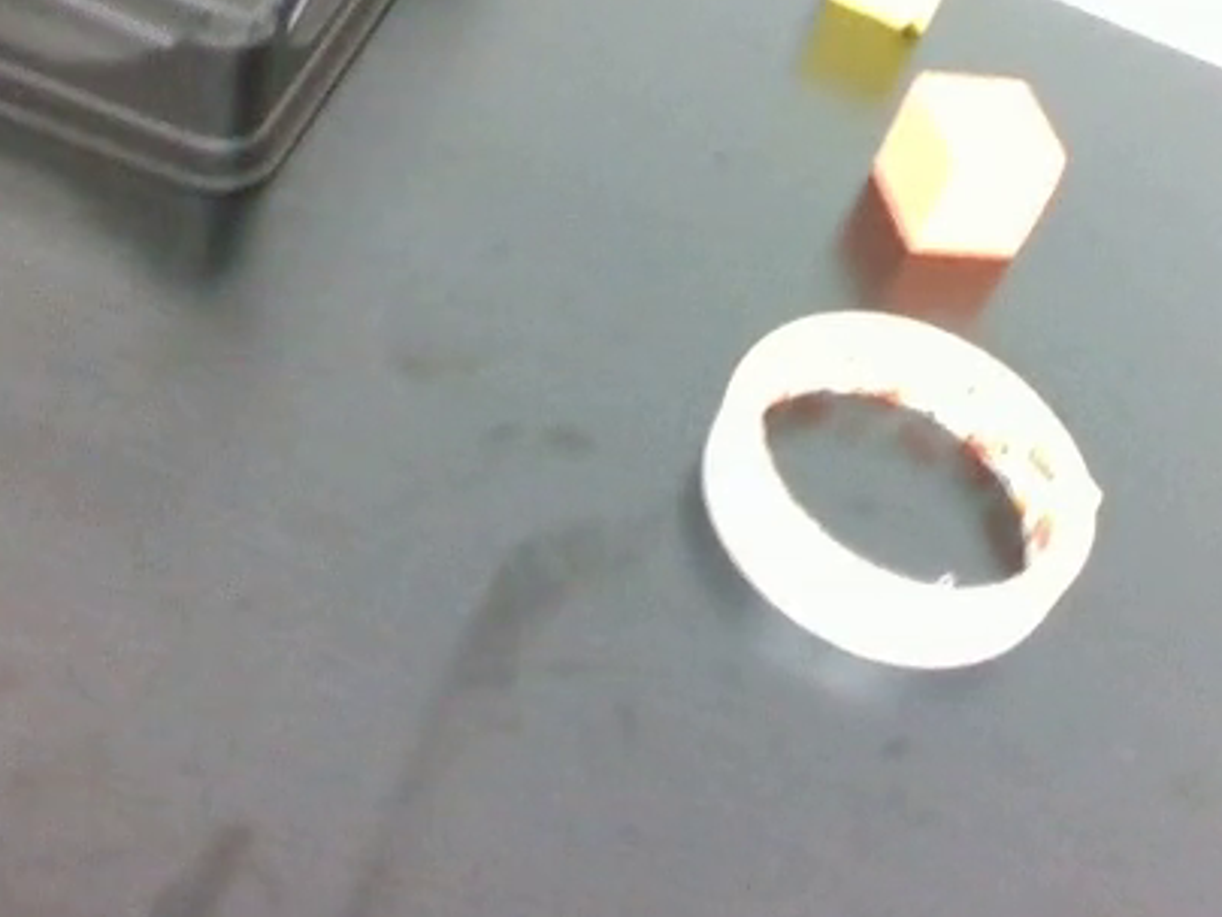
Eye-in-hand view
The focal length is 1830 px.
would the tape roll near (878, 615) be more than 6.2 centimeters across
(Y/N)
Y.

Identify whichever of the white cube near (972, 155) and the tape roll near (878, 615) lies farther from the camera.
the white cube

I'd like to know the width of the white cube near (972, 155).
5.6 centimeters

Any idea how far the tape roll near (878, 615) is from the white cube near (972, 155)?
Roughly 15.9 centimeters.

